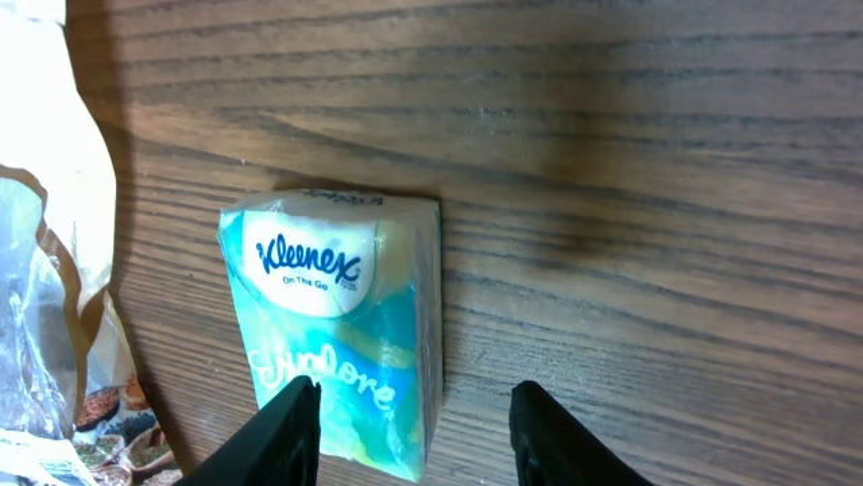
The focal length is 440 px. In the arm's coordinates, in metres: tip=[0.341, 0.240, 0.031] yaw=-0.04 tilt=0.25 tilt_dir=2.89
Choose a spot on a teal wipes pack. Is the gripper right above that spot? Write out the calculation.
Teal wipes pack: at (331, 251)
Spot straight below the gripper: (458, 315)
Offset right in the image ≈ -0.026 m
Offset up in the image ≈ 0.028 m
Image right, in the arm's axes = (cos(yaw), sin(yaw)) = (cos(-0.04), sin(-0.04)) = (0.999, -0.040)
Image up, in the arm's axes = (-sin(yaw), cos(yaw)) = (0.040, 0.999)
Move = offset right × image right + offset up × image up = -0.026 × (0.999, -0.040) + 0.028 × (0.040, 0.999) = (-0.025, 0.029) m
Target = tip + move = (0.341, 0.240) + (-0.025, 0.029) = (0.316, 0.269) m
Distance to move = √((-0.025)² + 0.029²) = 0.038 m
Lined up (within 0.02 m)? 0.038 ≥ 0.02, so no
